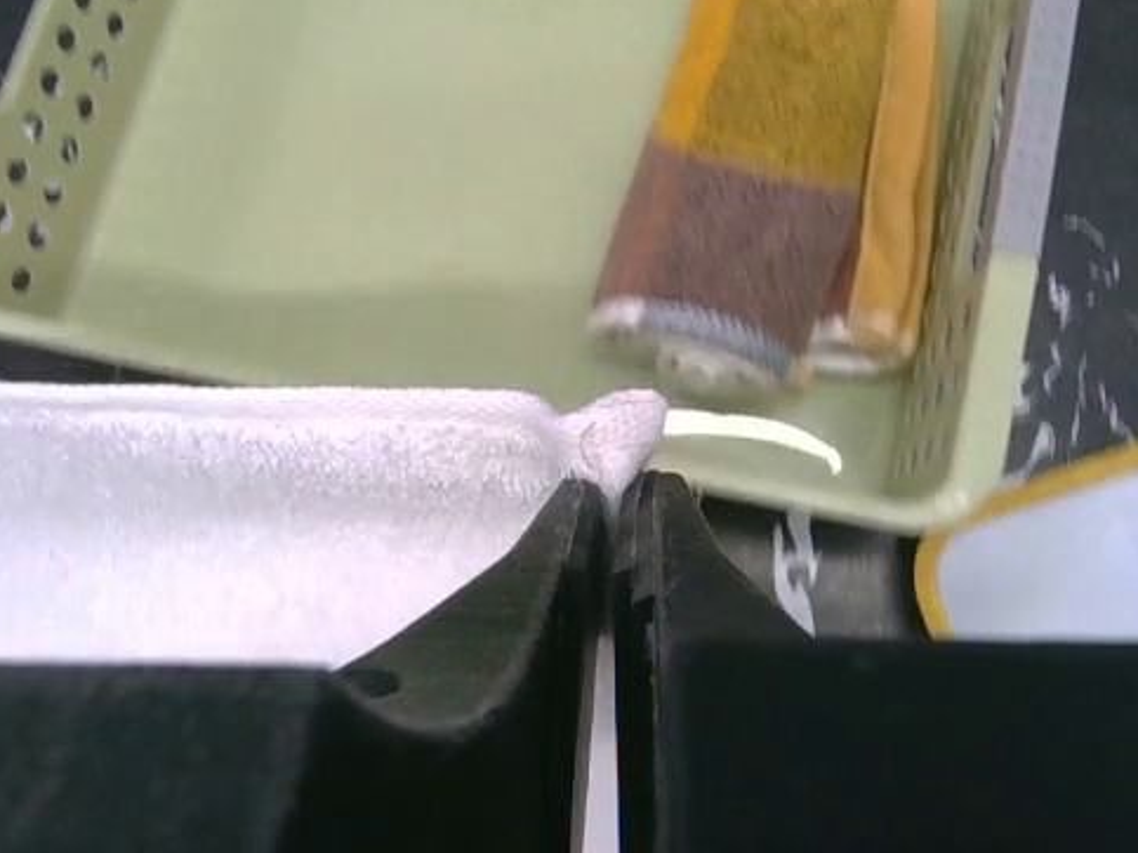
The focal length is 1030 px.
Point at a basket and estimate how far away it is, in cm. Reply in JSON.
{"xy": [356, 24], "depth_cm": 34.2}
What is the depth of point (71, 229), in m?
0.324
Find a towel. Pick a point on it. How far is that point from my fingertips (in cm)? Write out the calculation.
Where the fingertips would meet: pixel (615, 494), depth ≈ 14.9 cm
Towel: pixel (736, 222), depth ≈ 25.4 cm
Ahead = object depth - fingertip depth = 25.4 - 14.9 = 10.5 cm
Right of the fingertips ≈ 2.4 cm
Down from the fingertips ≈ -5.5 cm
Total distance = sqrt(ahead^2 + right^2 + down^2) = sqrt(10.5^2 + 2.4^2 + (-5.5)^2) = 12.1 cm
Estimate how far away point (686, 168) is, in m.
0.262
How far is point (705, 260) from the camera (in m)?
0.252
